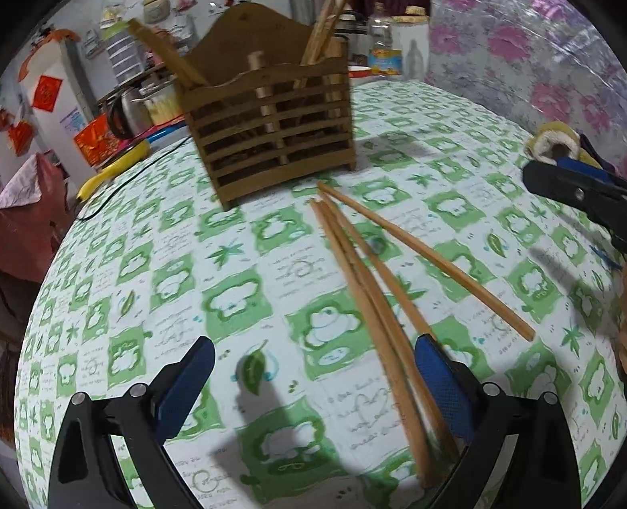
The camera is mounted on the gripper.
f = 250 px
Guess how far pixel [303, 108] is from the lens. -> Around 7.3 inches.
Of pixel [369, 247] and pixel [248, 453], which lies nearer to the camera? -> It looks like pixel [248, 453] is nearer.
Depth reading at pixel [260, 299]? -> 5.9 inches.
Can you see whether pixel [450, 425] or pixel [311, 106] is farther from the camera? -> Farther: pixel [311, 106]
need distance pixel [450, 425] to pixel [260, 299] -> My estimate is 4.9 inches.
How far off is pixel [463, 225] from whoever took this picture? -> 6.7 inches or so.
